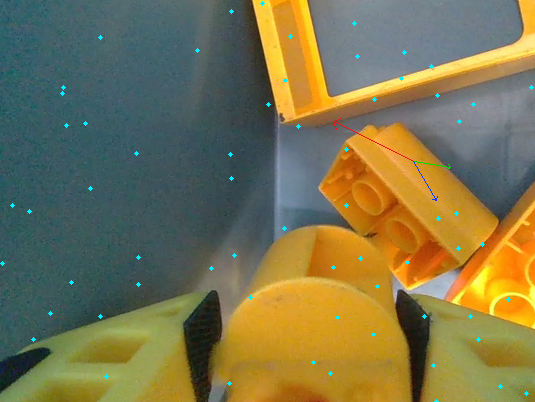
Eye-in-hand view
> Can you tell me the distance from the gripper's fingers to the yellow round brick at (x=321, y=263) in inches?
0.6 inches
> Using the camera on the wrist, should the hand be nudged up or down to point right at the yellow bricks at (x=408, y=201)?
up
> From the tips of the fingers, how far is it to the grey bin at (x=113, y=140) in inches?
2.5 inches
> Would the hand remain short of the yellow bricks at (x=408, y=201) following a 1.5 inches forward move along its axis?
no
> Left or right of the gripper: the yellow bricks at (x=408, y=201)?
right
